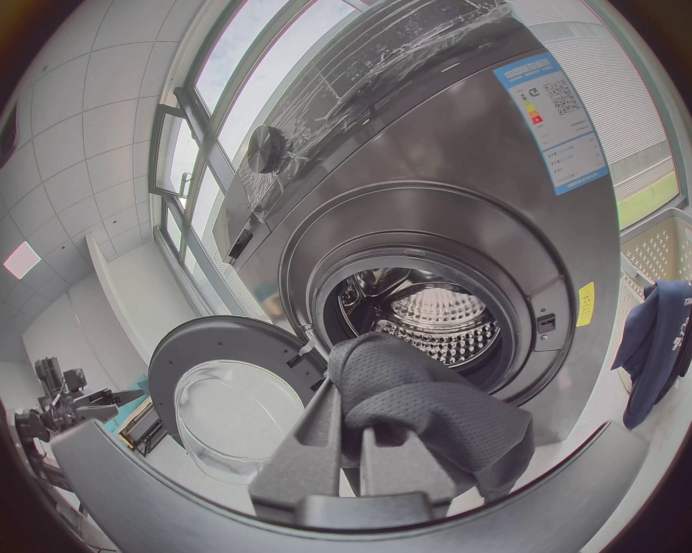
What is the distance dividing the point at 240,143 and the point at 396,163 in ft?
5.193

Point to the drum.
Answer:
[426,317]

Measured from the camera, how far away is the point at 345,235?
8.65 inches

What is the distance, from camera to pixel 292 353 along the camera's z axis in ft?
1.124

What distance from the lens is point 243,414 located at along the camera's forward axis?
28.2cm

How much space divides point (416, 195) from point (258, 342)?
347mm

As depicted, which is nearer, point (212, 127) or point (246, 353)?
point (246, 353)

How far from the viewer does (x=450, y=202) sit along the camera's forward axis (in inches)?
5.68

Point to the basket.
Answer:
(656, 252)

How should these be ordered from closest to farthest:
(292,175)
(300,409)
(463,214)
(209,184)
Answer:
1. (463,214)
2. (292,175)
3. (300,409)
4. (209,184)

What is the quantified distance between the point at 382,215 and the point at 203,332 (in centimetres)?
36.4

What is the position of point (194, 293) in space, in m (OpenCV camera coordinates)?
(-2.885, 0.333, 2.943)

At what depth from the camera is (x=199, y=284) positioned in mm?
2937

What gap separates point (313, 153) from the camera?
0.168 m

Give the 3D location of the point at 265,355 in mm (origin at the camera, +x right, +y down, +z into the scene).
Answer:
(-157, 154, 328)

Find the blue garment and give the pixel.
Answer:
(656, 339)

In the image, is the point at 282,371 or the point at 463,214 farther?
the point at 282,371

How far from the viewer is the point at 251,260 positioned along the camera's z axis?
1.080 feet

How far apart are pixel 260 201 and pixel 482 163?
0.255 meters

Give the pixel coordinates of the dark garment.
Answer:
(433, 410)

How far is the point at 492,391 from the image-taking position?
216 millimetres
